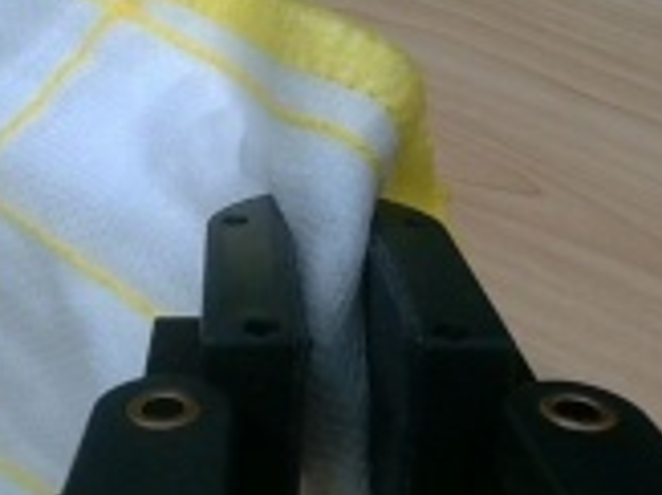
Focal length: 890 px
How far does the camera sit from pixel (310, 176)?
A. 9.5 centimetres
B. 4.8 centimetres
A
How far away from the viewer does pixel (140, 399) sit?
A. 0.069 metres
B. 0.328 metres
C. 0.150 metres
A
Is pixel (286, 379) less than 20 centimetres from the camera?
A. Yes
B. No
A
